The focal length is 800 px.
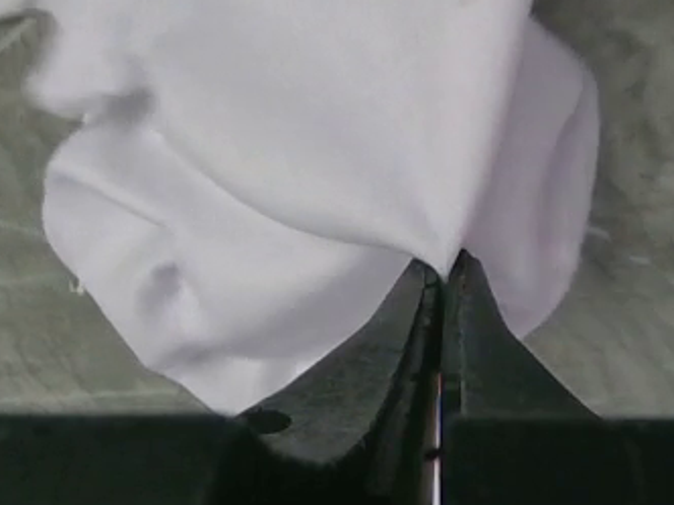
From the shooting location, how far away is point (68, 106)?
0.28 meters

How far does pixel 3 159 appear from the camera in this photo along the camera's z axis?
33.7 centimetres

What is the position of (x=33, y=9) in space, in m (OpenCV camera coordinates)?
(-0.112, -0.091, 0.312)

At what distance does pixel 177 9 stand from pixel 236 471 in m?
0.23

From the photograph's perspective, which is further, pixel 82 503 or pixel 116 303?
pixel 116 303

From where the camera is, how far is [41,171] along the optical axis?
0.33 m

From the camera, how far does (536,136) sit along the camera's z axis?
0.19 m

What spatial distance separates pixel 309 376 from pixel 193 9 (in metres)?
0.17

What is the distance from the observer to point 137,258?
26.5 cm

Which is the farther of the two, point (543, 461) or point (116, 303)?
point (116, 303)

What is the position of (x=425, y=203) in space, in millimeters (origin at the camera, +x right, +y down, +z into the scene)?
(18, -10, 158)

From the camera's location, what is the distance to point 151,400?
0.34 metres

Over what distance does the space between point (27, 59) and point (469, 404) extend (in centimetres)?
28.7

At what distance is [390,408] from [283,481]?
0.04m

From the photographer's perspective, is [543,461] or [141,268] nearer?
[543,461]

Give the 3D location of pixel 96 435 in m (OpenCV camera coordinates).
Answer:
(-0.010, 0.008, 0.037)

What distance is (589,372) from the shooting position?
0.27 meters

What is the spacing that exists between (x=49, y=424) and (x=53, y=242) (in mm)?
266

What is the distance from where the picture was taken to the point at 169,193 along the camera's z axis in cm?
24.6

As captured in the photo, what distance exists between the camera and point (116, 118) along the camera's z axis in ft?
0.88

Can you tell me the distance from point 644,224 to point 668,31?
6.2 cm
